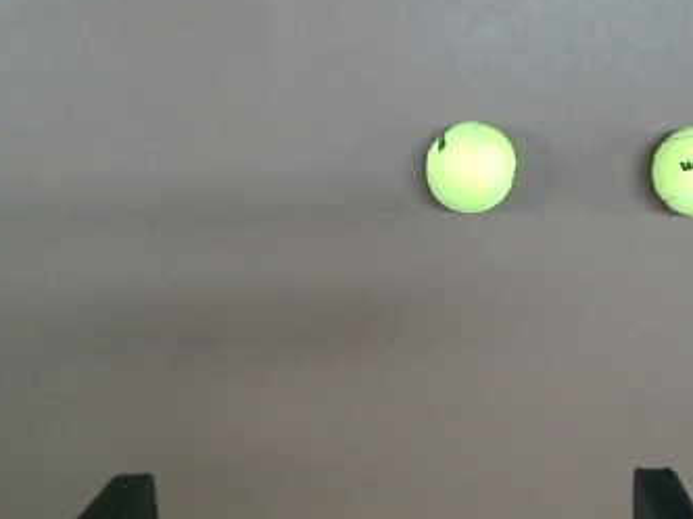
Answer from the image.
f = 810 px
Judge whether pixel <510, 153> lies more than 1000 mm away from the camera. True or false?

False

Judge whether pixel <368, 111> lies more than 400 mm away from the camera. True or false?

True

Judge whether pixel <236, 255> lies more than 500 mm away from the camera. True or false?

True

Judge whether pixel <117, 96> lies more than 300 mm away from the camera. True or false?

True

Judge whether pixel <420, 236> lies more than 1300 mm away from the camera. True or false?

False

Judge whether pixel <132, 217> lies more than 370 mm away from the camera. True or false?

True

